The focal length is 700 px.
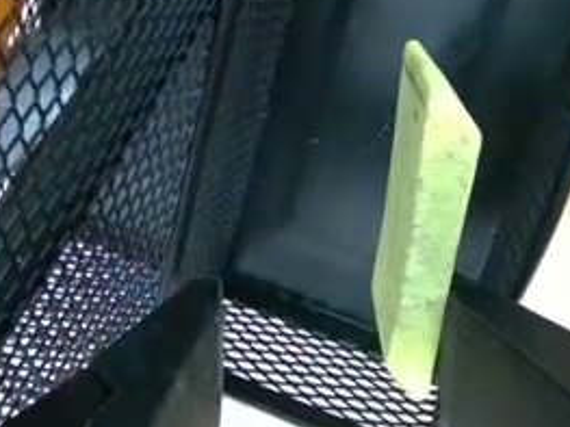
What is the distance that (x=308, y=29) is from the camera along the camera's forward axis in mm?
136

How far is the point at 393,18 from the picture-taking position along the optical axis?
13.0 centimetres

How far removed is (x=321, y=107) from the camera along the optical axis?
0.140m

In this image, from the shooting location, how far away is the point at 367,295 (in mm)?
148

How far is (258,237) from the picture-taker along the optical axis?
0.497 feet

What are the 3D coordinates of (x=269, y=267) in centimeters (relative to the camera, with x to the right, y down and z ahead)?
(-0.3, 1.1, 15.3)

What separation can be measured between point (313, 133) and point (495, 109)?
1.38 inches

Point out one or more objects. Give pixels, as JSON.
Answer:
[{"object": "black mesh organizer", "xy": [98, 102]}]

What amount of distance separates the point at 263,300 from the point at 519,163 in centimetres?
6.1

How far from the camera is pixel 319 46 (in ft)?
0.448

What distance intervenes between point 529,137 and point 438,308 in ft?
0.157

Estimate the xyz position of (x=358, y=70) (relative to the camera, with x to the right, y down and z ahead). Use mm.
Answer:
(14, -28, 135)

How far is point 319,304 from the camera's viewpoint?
0.497ft

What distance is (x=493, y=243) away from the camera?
0.138 m
